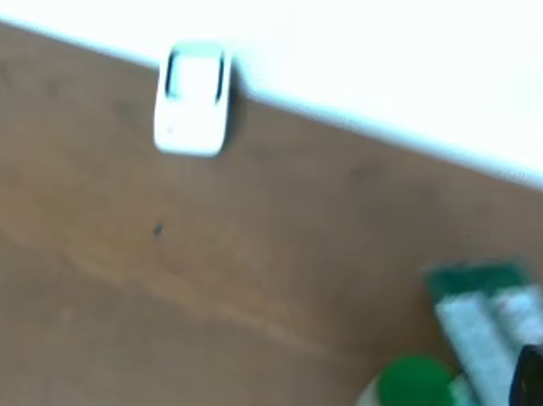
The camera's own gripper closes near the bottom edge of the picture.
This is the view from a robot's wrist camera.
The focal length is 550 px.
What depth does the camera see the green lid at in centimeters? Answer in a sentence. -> In this image, the depth of the green lid is roughly 45.6 centimetres.
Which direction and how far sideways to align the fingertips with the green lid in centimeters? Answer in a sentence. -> To line the gripper up with the green lid, it needs to move 15.8 centimetres right.
